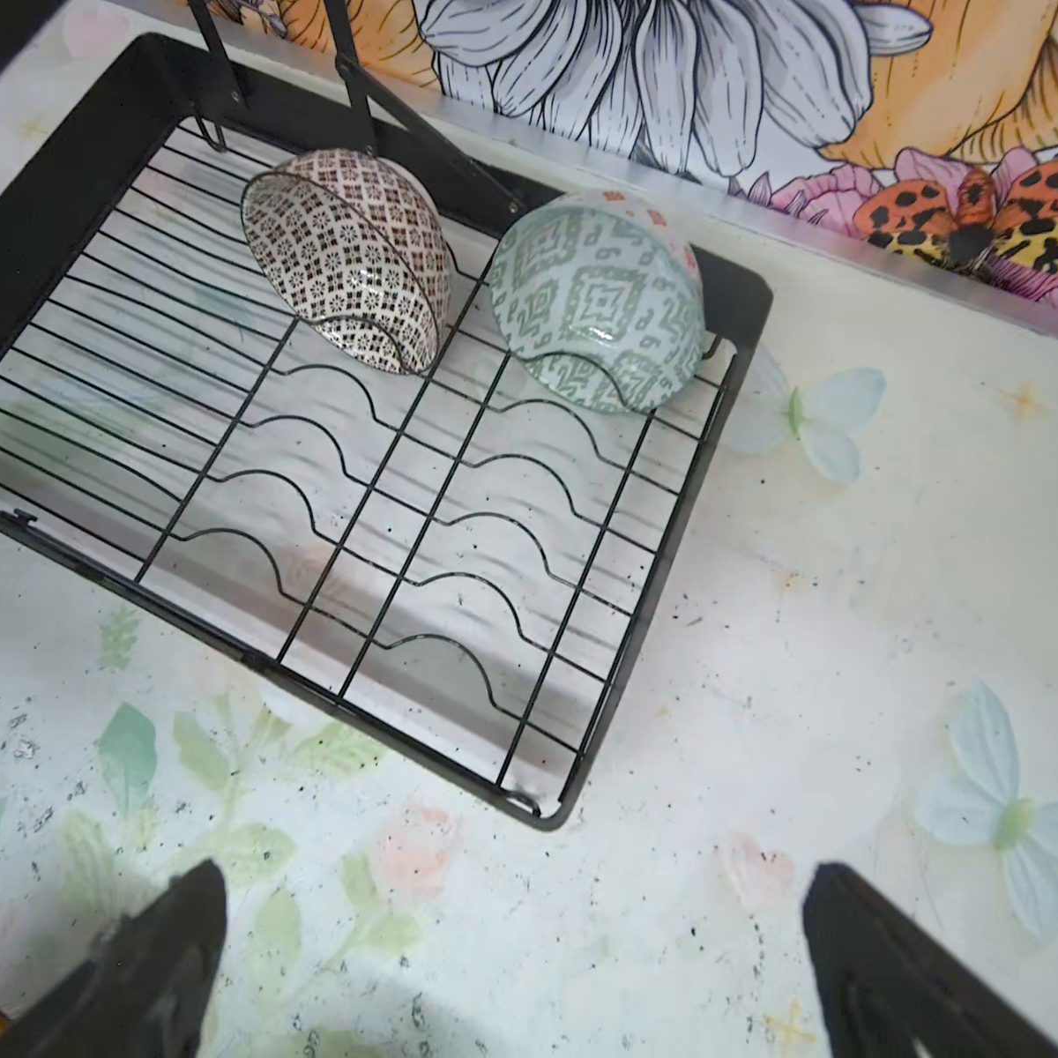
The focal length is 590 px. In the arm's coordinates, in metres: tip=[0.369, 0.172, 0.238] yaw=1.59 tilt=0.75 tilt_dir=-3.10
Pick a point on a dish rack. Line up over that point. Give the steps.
Dish rack: at (413, 541)
Where the gripper would land: (517, 792)
Gap right in the picture ≈ -0.060 m
Gap up in the picture ≈ 0.126 m
Picture right, in the arm's axes = (cos(yaw), sin(yaw)) = (cos(1.59), sin(1.59)) = (-0.019, 1.000)
Picture up, in the arm's axes = (-sin(yaw), cos(yaw)) = (-1.000, -0.019)
Move = gap right · picture right + gap up · picture up = -0.060 · (-0.019, 1.000) + 0.126 · (-1.000, -0.019) = (-0.125, -0.062) m
New position = tip + move = (0.369, 0.172) + (-0.125, -0.062) = (0.244, 0.110) m
Distance to move = √((-0.125)² + (-0.062)²) = 0.140 m
Lined up already (within 0.02 m)? 0.140 ≥ 0.02, so no
